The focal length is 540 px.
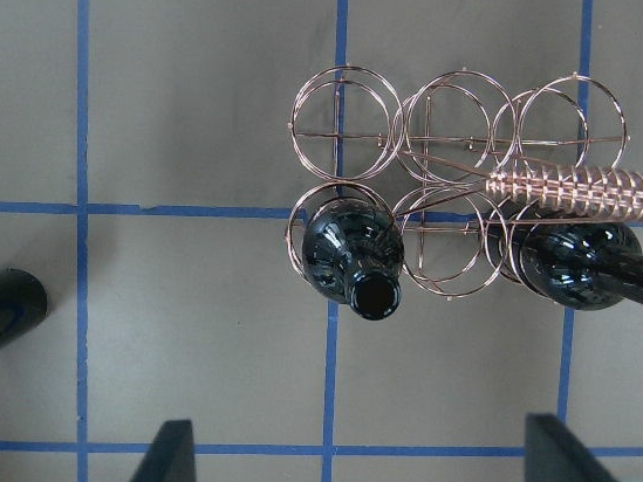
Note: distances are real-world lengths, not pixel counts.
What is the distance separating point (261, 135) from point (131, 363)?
0.26 metres

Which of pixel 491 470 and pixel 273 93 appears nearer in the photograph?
pixel 273 93

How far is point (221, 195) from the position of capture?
526 millimetres

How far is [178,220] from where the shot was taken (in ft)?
1.73

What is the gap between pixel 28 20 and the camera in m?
0.50

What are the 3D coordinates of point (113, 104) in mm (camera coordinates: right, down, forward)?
(-198, -130, 512)

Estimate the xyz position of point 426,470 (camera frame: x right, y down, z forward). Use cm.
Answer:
(10.8, 23.5, 56.3)

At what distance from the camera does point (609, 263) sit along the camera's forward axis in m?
0.34

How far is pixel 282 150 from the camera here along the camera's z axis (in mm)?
524

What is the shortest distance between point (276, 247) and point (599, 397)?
0.36 metres

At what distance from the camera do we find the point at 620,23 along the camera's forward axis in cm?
52.5

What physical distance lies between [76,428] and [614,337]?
548mm

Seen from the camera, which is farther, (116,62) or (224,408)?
(224,408)

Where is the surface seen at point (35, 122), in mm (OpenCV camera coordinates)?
(-271, -113, 510)

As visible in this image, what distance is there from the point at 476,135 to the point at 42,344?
471 mm

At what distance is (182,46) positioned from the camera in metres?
0.51

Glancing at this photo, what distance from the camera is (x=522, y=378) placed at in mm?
558

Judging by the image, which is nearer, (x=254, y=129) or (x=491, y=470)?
(x=254, y=129)

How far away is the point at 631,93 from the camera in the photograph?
1.749 ft

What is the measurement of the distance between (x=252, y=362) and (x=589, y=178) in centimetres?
40.2

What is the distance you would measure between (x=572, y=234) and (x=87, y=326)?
0.44m
